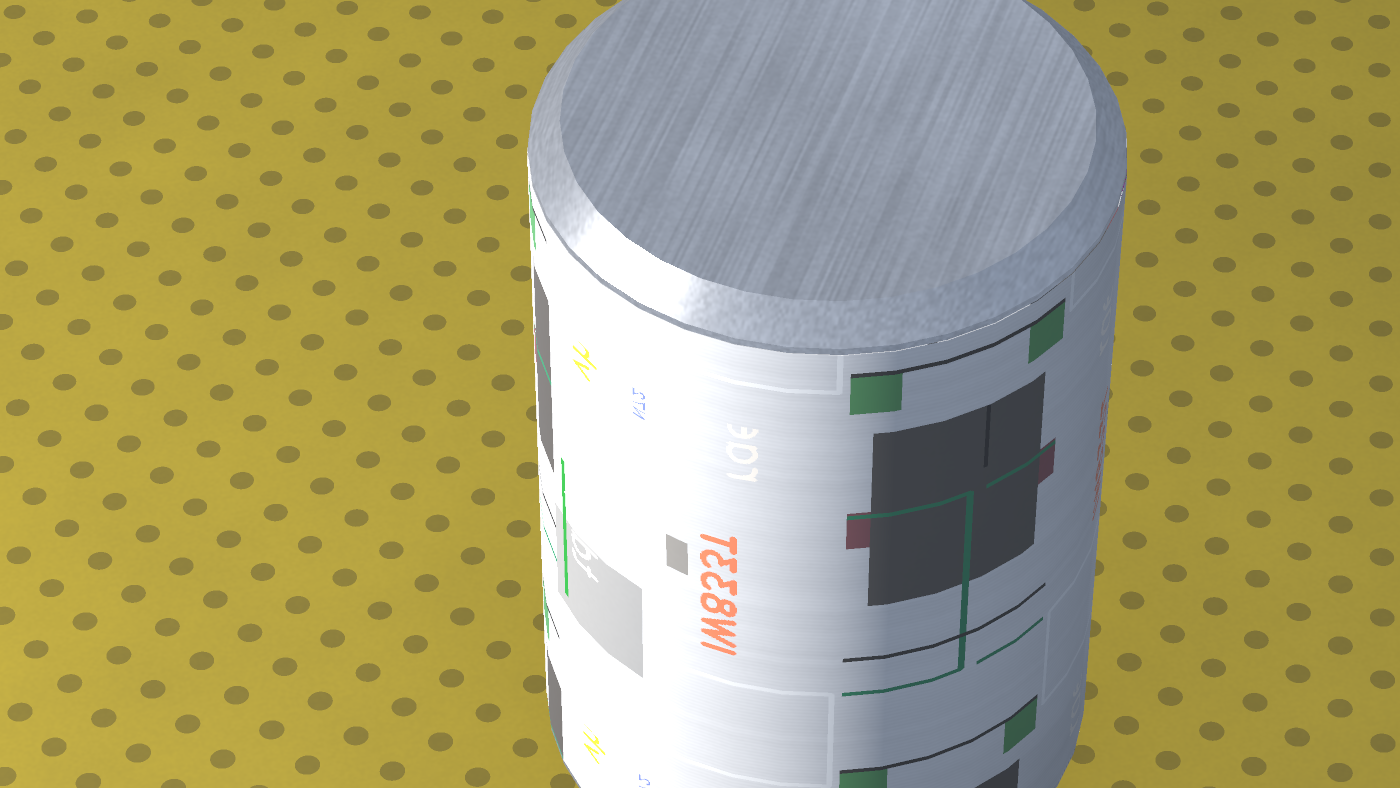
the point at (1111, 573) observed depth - 70.0 centimetres
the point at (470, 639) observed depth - 69.1 centimetres
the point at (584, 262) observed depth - 59.2 centimetres
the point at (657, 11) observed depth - 61.8 centimetres
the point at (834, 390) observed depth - 58.6 centimetres
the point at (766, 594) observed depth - 61.2 centimetres
